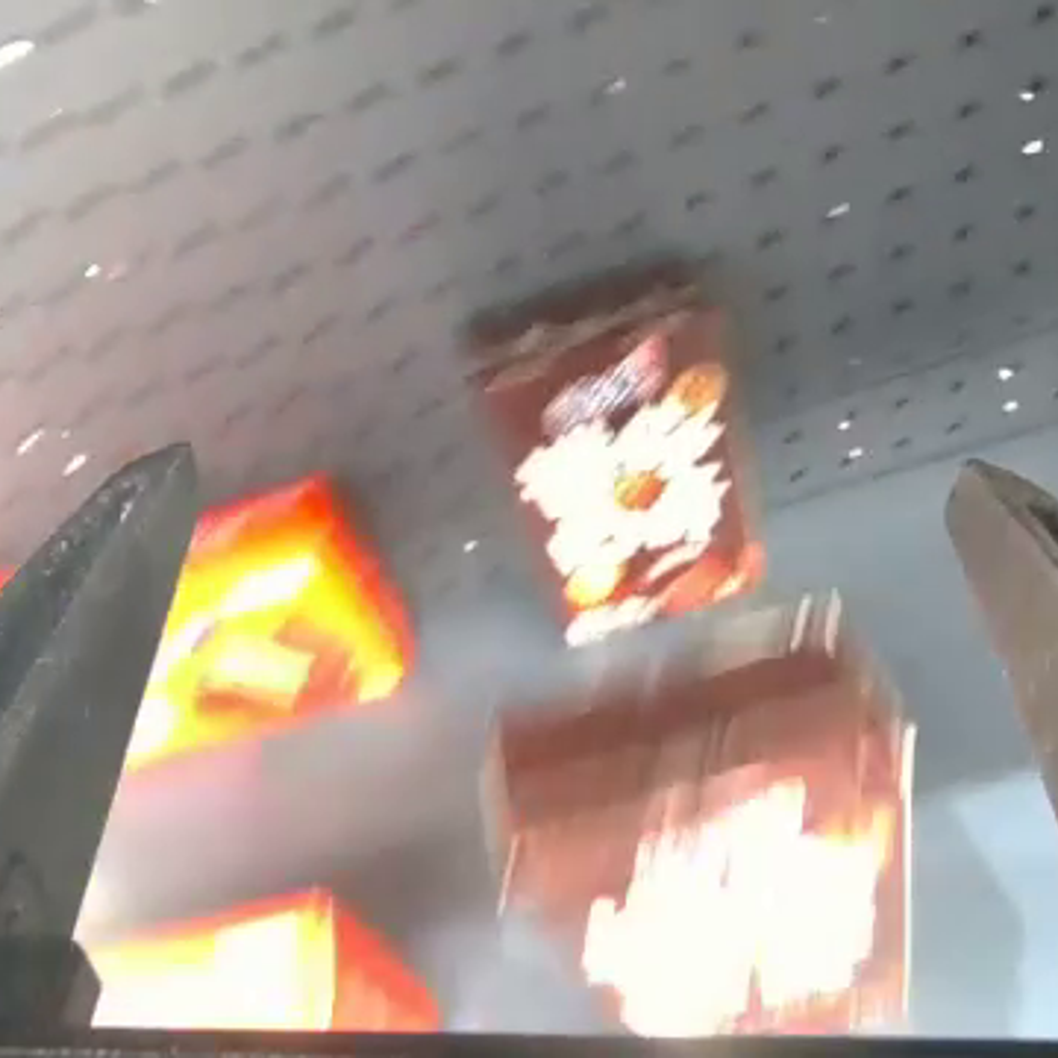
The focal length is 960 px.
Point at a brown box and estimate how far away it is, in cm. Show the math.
Location: (603, 380)
Endpoints: (516, 484), (735, 417)
Size in the image = √((735 - 516)² + (484 - 417)²) = 229 px
Real size ≈ 8.8 cm
Distance from the camera = focal length · real size / size in the image = 960 · 8.8 / 229 = 36.9 cm
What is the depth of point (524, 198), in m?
0.339
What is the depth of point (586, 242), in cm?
35.3
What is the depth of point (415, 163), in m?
0.327
